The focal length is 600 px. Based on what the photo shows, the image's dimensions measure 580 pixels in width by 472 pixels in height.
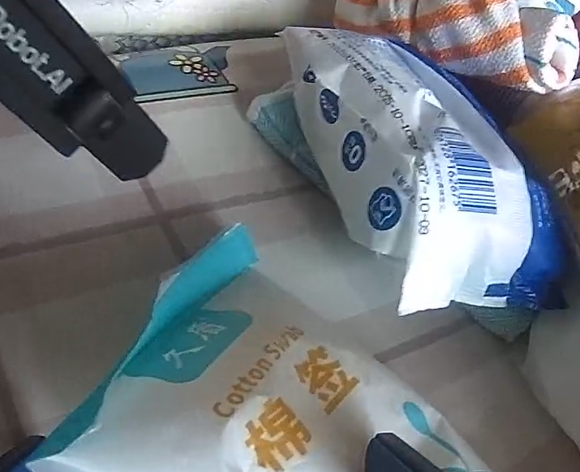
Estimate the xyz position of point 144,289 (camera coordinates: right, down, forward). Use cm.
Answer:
(-5.0, 1.8, 20.4)

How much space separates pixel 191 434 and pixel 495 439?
0.432 feet

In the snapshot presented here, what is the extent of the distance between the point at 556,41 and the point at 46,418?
236 millimetres

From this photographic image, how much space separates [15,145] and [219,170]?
3.34 inches

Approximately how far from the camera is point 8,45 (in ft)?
0.34

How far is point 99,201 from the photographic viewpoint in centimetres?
22.1

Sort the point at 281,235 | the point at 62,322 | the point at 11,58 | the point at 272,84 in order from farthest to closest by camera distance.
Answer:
the point at 272,84, the point at 281,235, the point at 62,322, the point at 11,58

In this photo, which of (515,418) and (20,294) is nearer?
(20,294)

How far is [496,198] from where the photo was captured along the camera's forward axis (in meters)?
0.20

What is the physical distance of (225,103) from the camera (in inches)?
10.92

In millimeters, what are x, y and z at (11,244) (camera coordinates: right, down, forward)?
(-97, 1, 197)

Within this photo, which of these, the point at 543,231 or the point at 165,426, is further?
the point at 543,231

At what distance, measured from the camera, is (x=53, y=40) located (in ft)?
0.36

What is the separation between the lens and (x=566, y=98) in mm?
238

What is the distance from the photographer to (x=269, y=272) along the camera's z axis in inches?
8.86

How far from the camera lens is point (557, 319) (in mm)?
220

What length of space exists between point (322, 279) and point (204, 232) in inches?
1.90

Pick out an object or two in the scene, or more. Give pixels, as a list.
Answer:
- cotton swab pack (281, 426)
